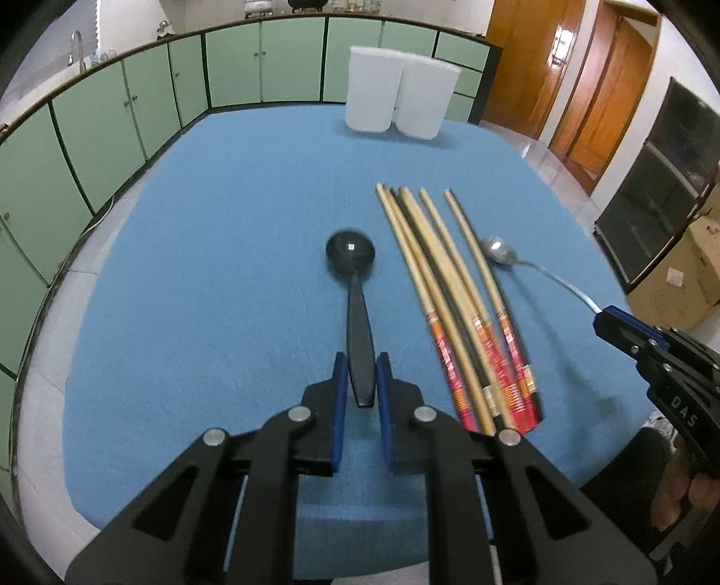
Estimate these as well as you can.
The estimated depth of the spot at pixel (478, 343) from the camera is 17cm.
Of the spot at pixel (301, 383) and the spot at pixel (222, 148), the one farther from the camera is the spot at pixel (222, 148).
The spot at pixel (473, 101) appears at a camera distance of 156cm.
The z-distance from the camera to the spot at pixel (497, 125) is 210cm.
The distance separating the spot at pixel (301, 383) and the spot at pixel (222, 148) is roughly 32cm.
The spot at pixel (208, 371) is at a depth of 15cm.
